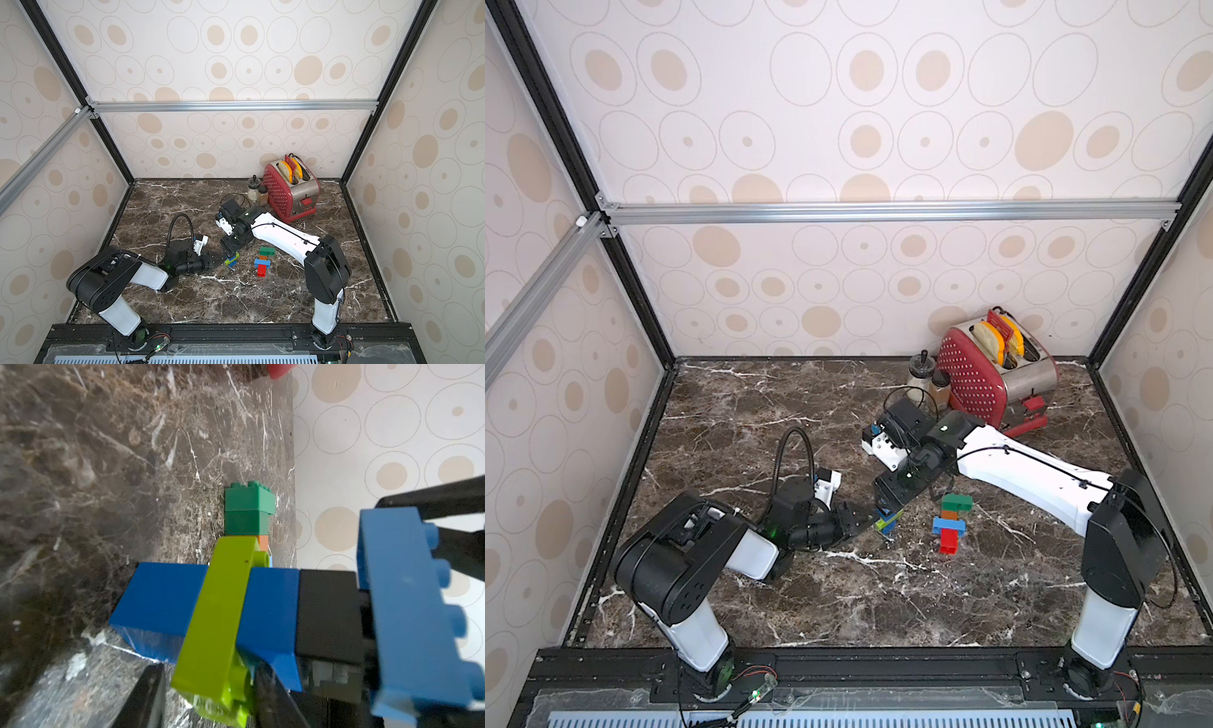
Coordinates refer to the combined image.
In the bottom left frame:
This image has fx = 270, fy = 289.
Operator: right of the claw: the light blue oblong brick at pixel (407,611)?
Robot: yes
